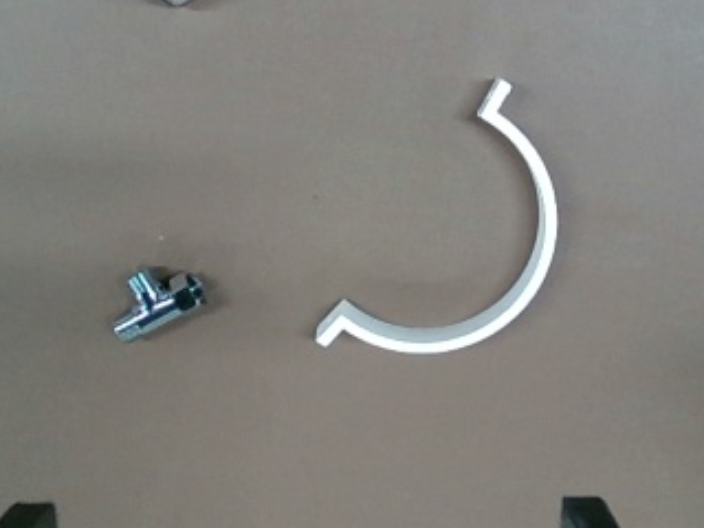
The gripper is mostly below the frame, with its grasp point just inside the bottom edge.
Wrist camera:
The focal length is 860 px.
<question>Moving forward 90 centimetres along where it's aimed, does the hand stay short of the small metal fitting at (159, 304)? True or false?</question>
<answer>false</answer>
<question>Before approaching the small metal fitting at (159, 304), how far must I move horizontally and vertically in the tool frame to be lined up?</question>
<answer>11.8 centimetres left; 3.5 centimetres down</answer>
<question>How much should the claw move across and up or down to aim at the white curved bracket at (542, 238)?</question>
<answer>11.5 centimetres right; 0.6 centimetres up</answer>
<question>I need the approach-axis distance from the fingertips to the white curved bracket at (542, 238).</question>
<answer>35.3 centimetres</answer>
